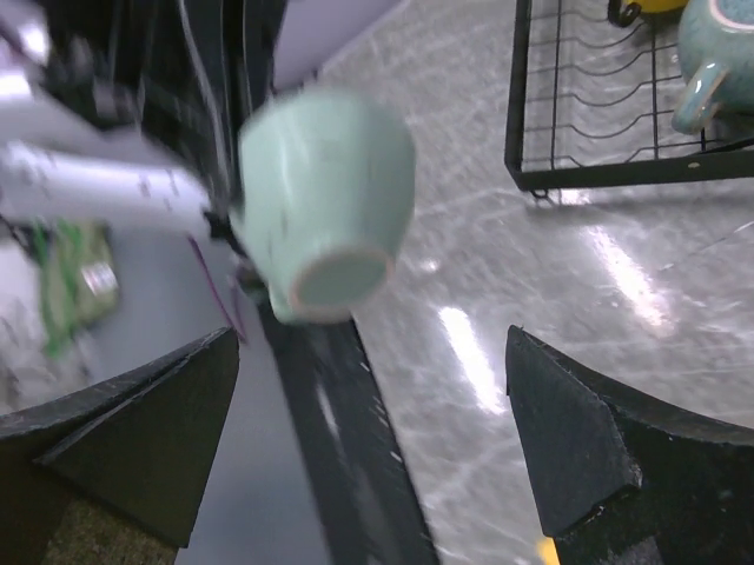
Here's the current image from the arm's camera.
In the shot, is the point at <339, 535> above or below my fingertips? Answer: below
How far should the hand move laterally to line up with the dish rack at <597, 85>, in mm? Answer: right by 220 millimetres
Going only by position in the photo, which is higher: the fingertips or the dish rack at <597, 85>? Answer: the dish rack at <597, 85>
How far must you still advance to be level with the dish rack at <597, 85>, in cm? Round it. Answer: 38 centimetres
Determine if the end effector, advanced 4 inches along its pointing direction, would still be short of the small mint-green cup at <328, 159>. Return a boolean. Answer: false
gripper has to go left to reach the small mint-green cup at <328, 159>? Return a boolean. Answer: true
